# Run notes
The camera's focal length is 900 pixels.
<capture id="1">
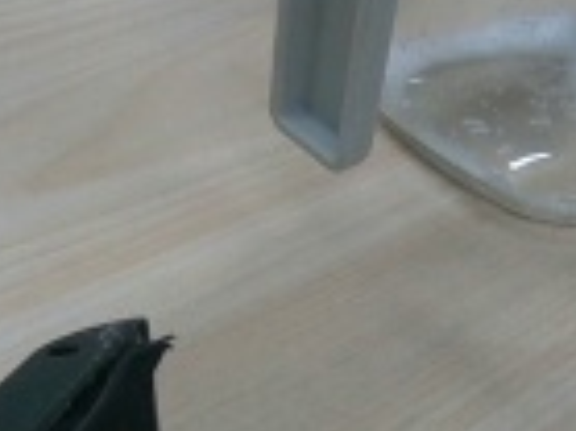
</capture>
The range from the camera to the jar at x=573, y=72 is 0.168m.
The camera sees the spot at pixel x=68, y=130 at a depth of 0.207m.
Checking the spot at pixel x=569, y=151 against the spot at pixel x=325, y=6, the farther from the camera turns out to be the spot at pixel x=569, y=151.
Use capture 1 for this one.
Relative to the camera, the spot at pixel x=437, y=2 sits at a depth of 0.176m.
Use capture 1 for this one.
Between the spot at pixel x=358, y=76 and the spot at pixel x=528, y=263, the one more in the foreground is the spot at pixel x=358, y=76.
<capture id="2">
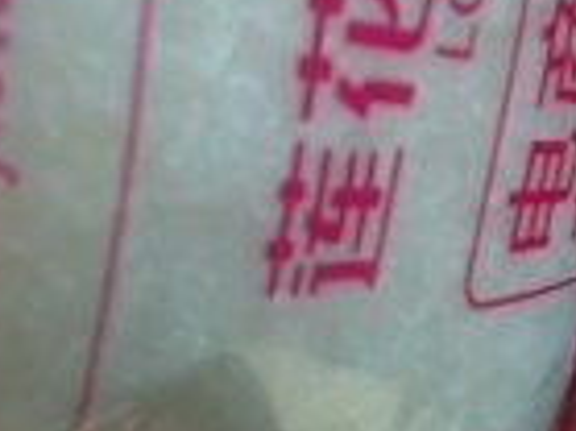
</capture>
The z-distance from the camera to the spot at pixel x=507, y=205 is 0.067m.
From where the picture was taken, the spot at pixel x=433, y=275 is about 0.067m away.
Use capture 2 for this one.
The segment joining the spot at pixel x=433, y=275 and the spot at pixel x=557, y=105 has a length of 0.016m.
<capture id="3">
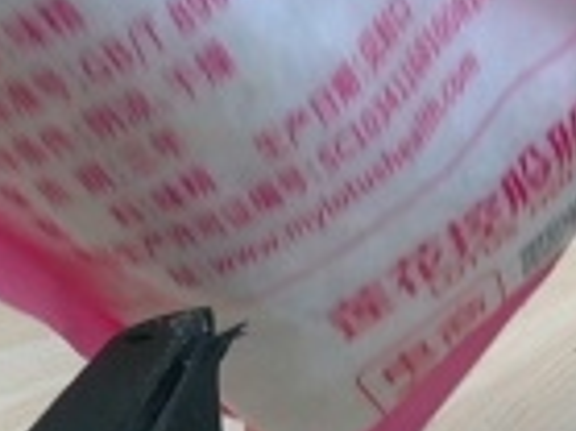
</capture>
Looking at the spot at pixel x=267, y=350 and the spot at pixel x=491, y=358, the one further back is the spot at pixel x=491, y=358.
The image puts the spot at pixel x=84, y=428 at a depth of 0.075m.
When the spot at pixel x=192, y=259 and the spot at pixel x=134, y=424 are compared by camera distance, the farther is the spot at pixel x=192, y=259.
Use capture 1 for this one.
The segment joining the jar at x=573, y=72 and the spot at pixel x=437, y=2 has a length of 0.030m.
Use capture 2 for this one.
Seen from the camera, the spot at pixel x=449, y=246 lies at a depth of 0.066m.
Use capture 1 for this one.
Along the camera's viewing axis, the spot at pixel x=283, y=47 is 0.159m out.
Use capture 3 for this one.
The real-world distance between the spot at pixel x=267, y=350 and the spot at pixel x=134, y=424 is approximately 0.050m.
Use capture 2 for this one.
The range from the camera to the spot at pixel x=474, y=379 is 0.073m.
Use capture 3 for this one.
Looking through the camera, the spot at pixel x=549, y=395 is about 0.223m away.
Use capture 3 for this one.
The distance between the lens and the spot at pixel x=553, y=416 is 0.217m.
